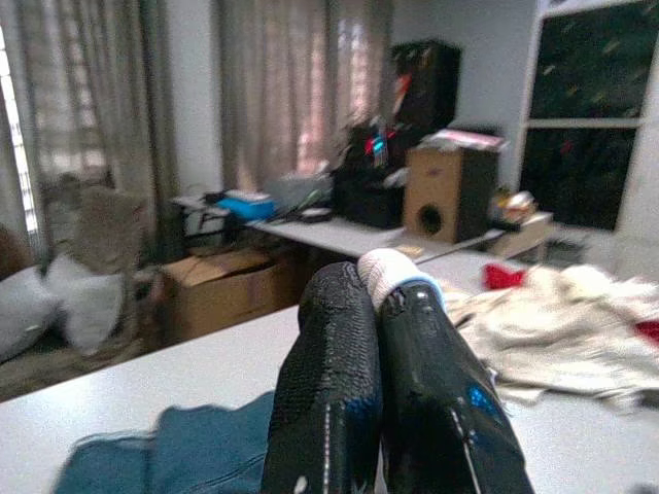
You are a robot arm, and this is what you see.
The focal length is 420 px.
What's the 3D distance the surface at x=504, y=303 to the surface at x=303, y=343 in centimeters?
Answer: 82.9 centimeters.
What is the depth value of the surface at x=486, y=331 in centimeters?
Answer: 68.6 centimeters.
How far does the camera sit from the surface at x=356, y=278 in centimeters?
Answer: 8.9 centimeters.
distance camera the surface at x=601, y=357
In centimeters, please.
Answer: 69.6 centimeters.
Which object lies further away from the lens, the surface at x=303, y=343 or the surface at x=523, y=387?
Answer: The surface at x=523, y=387.
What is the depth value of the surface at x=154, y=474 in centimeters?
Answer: 44.5 centimeters.
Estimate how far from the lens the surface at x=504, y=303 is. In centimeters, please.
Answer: 82.0 centimeters.
